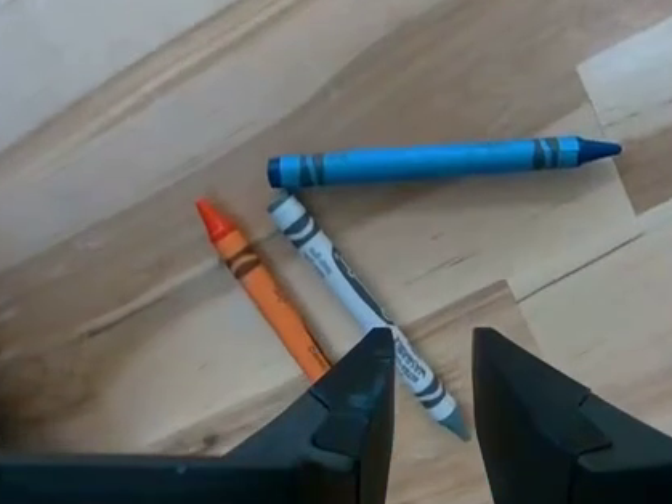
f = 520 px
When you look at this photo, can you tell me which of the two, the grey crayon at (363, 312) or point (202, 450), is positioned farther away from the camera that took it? point (202, 450)
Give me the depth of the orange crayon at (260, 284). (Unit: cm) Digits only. 15.1
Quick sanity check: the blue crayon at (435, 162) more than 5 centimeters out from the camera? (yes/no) Yes
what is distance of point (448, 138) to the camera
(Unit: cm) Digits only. 13.8
